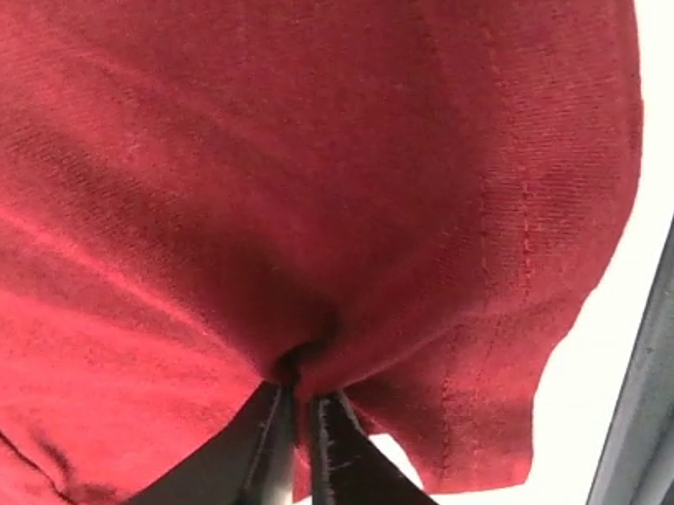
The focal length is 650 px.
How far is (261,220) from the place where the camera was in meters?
0.11

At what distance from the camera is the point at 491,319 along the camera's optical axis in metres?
0.12

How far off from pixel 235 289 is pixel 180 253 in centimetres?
1.2

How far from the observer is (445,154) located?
0.09m

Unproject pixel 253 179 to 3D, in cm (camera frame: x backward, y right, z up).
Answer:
(-10.2, -1.3, 1.1)

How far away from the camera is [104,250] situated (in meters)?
0.11

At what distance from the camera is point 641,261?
0.356 feet

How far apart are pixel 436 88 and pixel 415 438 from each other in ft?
0.27

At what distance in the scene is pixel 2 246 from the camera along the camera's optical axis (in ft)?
0.38

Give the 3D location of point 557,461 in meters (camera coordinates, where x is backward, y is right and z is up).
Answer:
(-0.168, 0.059, -0.055)

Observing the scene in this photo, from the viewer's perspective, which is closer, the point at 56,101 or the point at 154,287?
the point at 56,101

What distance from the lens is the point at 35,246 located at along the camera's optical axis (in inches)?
4.53

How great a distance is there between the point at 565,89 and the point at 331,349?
64 mm

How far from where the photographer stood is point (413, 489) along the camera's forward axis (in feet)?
0.25

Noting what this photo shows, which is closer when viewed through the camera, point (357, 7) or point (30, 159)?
point (357, 7)

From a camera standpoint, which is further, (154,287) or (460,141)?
(154,287)

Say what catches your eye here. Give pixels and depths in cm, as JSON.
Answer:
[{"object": "cloth", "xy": [212, 122], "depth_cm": 9.5}]

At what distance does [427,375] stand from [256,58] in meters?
0.07
